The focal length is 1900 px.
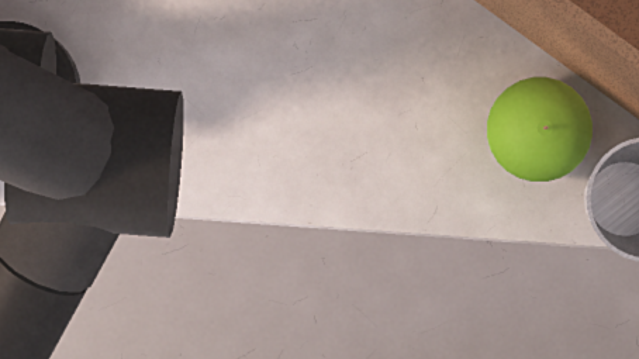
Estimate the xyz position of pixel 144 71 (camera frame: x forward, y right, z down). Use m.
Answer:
(1.475, -0.136, -0.084)

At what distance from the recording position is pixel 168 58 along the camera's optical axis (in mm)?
1475

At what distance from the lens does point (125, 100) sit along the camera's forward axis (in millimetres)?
1043

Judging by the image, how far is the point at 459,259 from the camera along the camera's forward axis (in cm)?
220.3

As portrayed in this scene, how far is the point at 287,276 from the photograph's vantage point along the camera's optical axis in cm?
220.4

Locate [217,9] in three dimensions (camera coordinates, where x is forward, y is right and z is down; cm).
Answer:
(147.5, -7.9, -13.2)

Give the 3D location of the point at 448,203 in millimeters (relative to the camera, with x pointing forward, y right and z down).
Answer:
(1473, 100, 19)

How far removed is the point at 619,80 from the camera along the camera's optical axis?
1357 mm

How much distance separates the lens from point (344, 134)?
4.835 ft

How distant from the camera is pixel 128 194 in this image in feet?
3.380

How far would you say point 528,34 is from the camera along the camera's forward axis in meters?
1.449

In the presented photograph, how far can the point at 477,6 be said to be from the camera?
1.474 meters
